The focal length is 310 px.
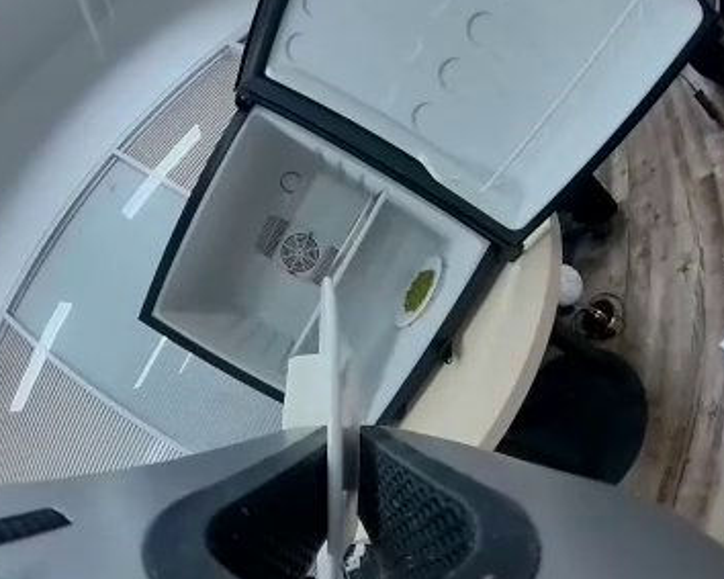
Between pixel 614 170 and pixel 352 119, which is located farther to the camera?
pixel 614 170

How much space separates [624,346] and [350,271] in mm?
970

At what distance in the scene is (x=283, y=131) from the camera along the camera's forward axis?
430 mm

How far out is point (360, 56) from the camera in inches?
11.96

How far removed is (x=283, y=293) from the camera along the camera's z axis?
0.66 metres

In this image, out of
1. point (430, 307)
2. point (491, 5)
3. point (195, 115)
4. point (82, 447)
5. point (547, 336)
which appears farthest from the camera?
point (195, 115)

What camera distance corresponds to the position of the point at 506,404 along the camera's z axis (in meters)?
0.33

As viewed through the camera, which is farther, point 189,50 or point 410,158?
point 189,50

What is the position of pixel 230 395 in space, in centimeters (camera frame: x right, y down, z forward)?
(-62.5, 51.2, 136.2)

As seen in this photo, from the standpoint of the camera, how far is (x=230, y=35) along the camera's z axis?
1715mm

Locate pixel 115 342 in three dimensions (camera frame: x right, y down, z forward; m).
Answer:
(-1.218, 0.274, 1.271)

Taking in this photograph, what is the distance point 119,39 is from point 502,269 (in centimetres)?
287.5

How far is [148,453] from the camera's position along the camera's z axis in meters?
1.21

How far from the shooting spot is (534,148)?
0.31m

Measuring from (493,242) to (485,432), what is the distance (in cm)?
27.6

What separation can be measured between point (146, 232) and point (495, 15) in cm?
174.4

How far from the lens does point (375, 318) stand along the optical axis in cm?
67.5

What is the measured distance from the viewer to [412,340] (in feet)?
1.72

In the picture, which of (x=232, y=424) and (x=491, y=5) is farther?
(x=232, y=424)

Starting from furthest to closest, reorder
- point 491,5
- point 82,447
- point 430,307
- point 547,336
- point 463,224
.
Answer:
1. point 82,447
2. point 430,307
3. point 463,224
4. point 547,336
5. point 491,5

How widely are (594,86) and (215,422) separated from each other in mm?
1655

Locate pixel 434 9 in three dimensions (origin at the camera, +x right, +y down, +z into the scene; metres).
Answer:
(0.080, -0.294, 0.252)

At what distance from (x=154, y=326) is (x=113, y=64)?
7.778 ft
